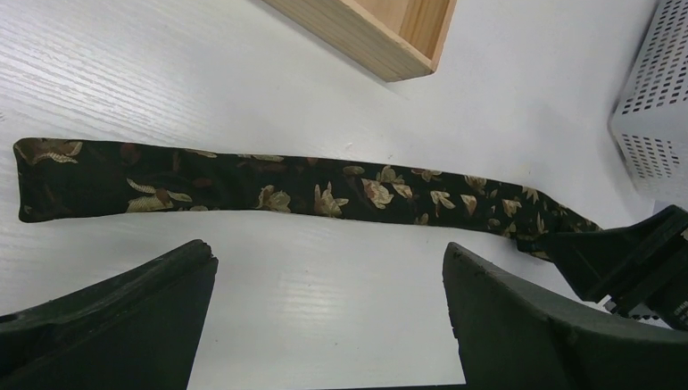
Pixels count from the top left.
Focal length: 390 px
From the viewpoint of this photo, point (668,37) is 55 cm away.
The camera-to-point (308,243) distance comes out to 28 cm.
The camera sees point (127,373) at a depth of 9 cm.
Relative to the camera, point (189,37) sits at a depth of 22 cm.
